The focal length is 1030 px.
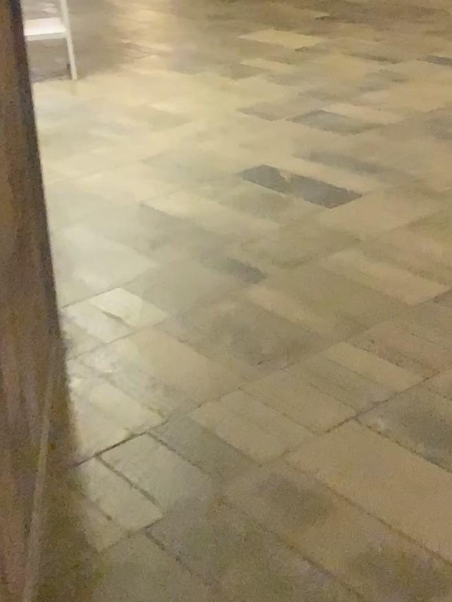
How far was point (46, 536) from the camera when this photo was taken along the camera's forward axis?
224 centimetres

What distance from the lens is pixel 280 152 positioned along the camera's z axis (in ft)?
14.8

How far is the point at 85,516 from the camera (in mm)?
2300

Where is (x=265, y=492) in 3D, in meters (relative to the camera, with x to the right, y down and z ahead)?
(0.09, 0.43, 2.35)

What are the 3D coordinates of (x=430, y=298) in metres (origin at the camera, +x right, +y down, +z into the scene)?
(0.63, -0.01, 3.21)

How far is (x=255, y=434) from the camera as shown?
2.57 m

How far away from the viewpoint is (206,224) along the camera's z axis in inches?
150

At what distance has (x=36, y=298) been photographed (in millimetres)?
2337

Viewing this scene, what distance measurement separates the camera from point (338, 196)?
4014mm

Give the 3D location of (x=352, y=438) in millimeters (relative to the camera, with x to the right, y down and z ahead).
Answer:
(309, 336, 2538)

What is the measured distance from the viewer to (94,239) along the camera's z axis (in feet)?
12.2

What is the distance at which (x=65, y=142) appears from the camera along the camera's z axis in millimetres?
4778
